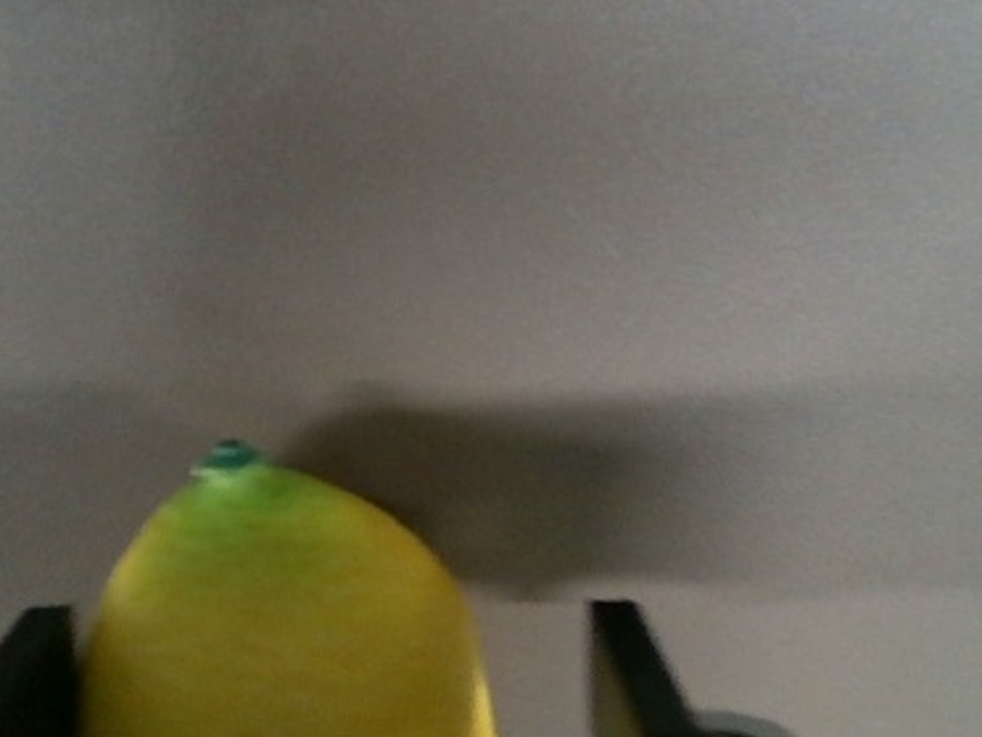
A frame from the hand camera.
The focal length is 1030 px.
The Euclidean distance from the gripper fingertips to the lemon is 1.4 in.
